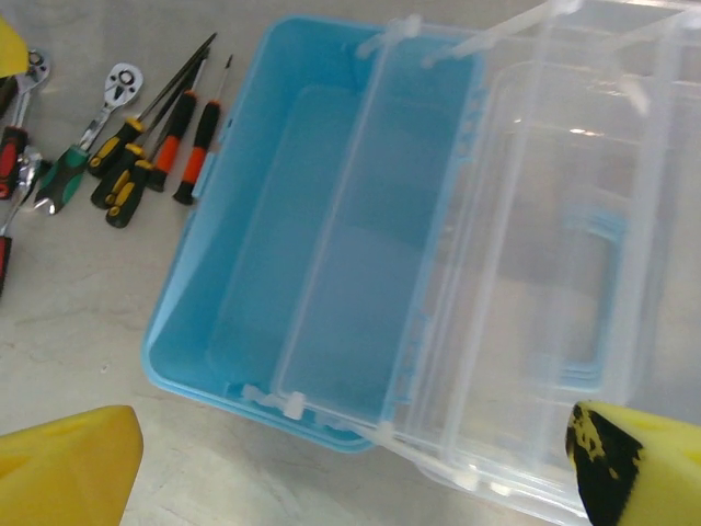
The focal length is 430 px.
- the spot at pixel (573, 504) distance to camera (cm): 26.7
- viewer distance to the blue handle at (597, 289) (cm): 29.8
- the spot at pixel (186, 151) distance to camera (cm): 37.5
- distant one of the spot at pixel (432, 340), the spot at pixel (108, 68): spot at pixel (108, 68)
- range the spot at pixel (108, 68) to the blue handle at (597, 289) (cm): 46.7
